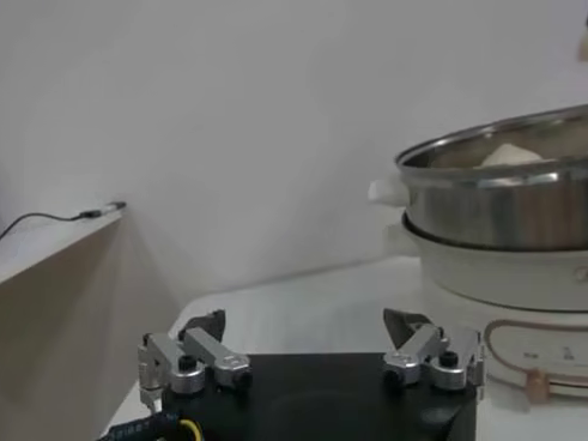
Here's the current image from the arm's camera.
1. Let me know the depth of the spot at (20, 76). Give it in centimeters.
The depth of the spot at (20, 76) is 71.5 centimeters.
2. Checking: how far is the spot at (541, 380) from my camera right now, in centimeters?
From where the picture was taken, the spot at (541, 380) is about 33.7 centimeters away.
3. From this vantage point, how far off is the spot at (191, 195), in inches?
The spot at (191, 195) appears at a camera distance of 29.7 inches.
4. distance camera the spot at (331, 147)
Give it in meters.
The spot at (331, 147) appears at a camera distance of 0.715 meters.
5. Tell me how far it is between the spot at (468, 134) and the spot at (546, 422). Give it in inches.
The actual distance between the spot at (468, 134) and the spot at (546, 422) is close to 13.9 inches.
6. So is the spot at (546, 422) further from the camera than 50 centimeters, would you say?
No
